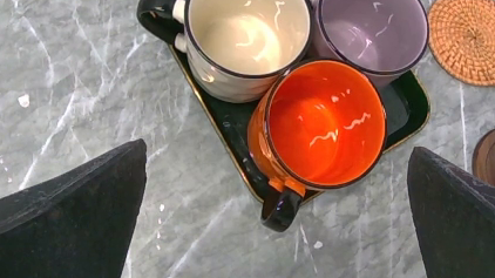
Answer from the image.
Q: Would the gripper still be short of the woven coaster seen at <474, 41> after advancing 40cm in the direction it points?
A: no
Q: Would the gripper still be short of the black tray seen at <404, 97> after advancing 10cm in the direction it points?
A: yes
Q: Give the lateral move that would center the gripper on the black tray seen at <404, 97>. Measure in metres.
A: right: 0.105m
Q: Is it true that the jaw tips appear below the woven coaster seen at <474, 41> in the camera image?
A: yes
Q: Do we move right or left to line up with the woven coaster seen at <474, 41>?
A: right
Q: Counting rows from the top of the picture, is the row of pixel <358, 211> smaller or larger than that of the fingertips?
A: larger
